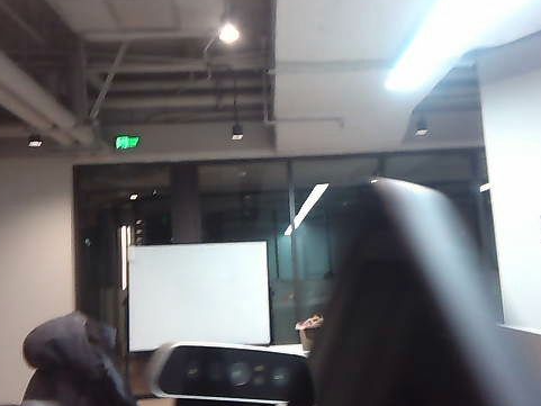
Check: the spot at pixel column 113, row 104 nearer than 30 feet to camera?
[1] Yes
[2] No
[1] Yes
Give the depth of the spot at pixel column 167, row 237 relative to the camera.
[1] 27 feet
[2] 18 feet
[2] 18 feet
depth of the spot at pixel column 267, row 118
[1] 17 feet
[2] 6 feet
[3] 10 feet
[1] 17 feet
Of the spot at pixel column 380, row 18 and the spot at pixel column 283, row 300, which is a longer way from the camera?
[1] the spot at pixel column 380, row 18
[2] the spot at pixel column 283, row 300
[2] the spot at pixel column 283, row 300
Say the depth of the spot at pixel column 244, row 12.
[1] 6 feet
[2] 27 feet
[3] 59 feet
[4] 13 feet
[4] 13 feet
